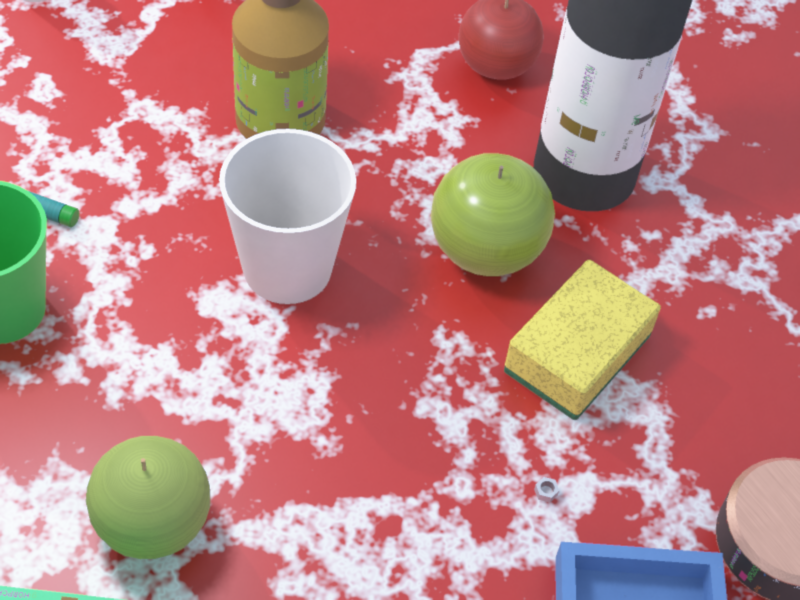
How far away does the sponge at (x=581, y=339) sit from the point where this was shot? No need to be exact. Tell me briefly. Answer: The scene depth at the sponge at (x=581, y=339) is 910mm.
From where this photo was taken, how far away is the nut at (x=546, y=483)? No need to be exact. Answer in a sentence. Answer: The camera sees the nut at (x=546, y=483) at a depth of 883mm.
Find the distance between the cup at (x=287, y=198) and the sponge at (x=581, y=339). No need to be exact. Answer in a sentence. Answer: The estimated distance from the sponge at (x=581, y=339) to the cup at (x=287, y=198) is 219mm.
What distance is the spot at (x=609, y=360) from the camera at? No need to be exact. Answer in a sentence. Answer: The spot at (x=609, y=360) has a depth from the camera of 902mm.
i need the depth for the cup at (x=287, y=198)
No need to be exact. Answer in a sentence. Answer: The estimated depth of the cup at (x=287, y=198) from the camera is 961mm.
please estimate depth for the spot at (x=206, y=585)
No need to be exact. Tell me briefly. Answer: The spot at (x=206, y=585) is at a depth of 832mm.
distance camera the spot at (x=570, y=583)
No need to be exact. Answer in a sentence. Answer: In this image, the depth of the spot at (x=570, y=583) is roughly 825mm.
